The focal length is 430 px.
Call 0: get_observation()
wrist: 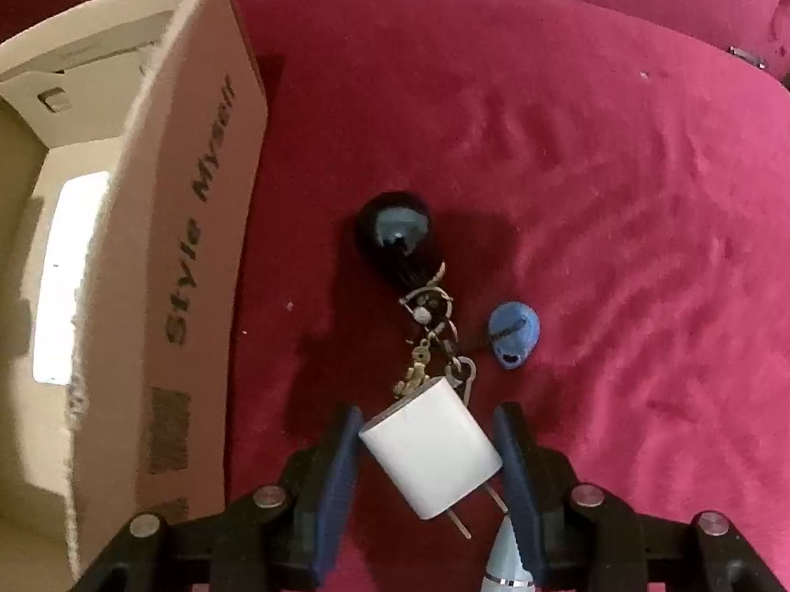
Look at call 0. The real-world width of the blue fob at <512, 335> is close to 3 centimetres.
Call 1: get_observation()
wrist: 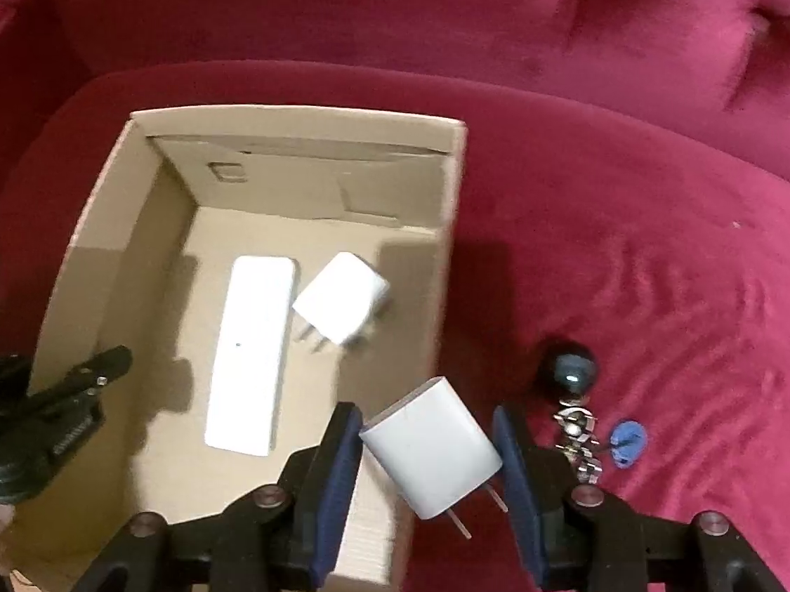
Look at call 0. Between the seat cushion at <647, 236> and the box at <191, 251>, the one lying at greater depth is the seat cushion.
